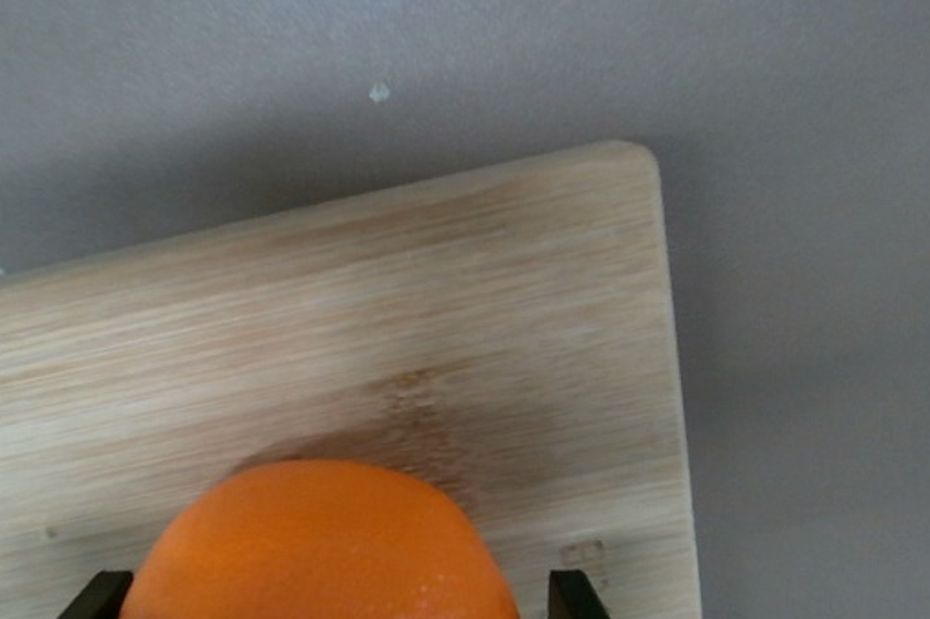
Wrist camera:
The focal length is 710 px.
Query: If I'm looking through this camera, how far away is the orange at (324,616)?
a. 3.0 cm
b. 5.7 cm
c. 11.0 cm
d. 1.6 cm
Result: c. 11.0 cm
